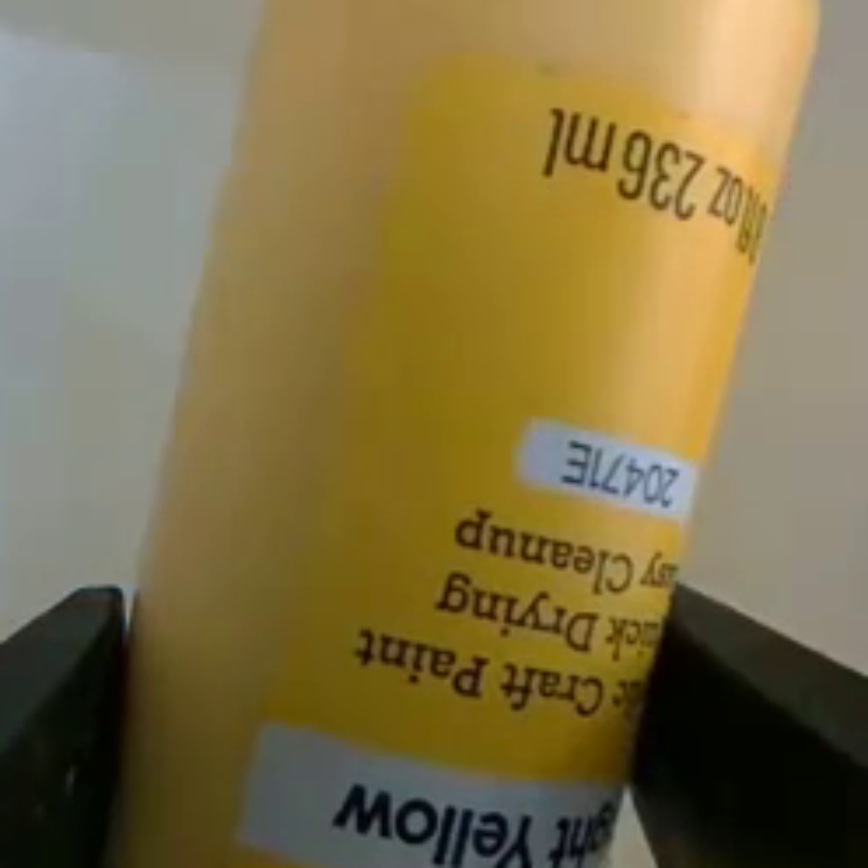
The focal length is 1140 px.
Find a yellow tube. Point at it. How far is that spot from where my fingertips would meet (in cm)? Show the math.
Where the fingertips would meet: at (397, 656), depth ≈ 10.9 cm
Yellow tube: at (481, 460), depth ≈ 7.9 cm
Forward = object depth − fingertip depth = 7.9 − 10.9 = -3.0 cm
Right of the fingertips ≈ 0.3 cm
Down from the fingertips ≈ -1.9 cm
Straight-line distance = √(forward² + right² + down²) = √((-3.0)² + 0.3² + (-1.9)²) = 3.6 cm
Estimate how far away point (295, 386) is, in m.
0.083
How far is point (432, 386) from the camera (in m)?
0.080
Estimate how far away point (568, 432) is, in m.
0.080
